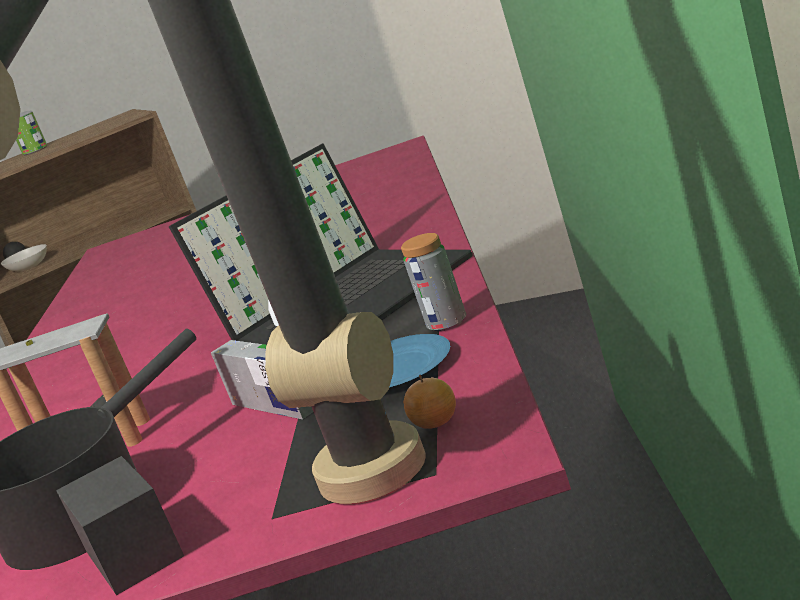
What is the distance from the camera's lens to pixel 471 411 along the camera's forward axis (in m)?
1.404

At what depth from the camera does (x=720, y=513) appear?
2.092m

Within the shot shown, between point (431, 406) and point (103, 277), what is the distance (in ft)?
4.823

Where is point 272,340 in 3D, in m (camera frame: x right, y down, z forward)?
(-0.143, 0.046, 1.277)

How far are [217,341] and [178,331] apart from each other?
152mm

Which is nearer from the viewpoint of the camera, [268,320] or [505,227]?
[268,320]

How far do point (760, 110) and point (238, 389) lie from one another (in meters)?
0.849

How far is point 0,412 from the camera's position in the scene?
198.1 cm

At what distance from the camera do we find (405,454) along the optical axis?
4.213 ft

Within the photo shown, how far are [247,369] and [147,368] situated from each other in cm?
13.7

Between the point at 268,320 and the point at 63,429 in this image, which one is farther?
the point at 268,320

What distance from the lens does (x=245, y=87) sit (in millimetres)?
1147

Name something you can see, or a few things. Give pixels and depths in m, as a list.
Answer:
- jar (433, 282): 1.635 m
- box (120, 524): 1.259 m

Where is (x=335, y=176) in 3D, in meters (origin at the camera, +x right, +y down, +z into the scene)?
(-0.117, -0.225, 2.066)

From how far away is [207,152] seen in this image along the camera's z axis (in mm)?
4205

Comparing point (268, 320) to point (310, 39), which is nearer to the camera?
point (268, 320)

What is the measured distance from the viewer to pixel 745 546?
1949 mm

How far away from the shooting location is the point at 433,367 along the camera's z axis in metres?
1.523
